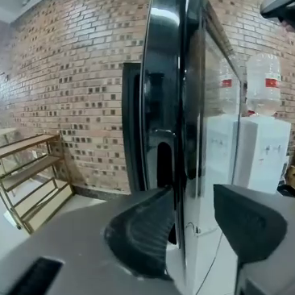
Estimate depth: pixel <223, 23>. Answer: 528 mm
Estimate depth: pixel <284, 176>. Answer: 824 mm
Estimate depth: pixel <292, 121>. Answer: 624 mm
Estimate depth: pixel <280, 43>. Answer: 402 mm
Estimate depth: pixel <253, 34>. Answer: 475 mm
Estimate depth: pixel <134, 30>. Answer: 747 mm
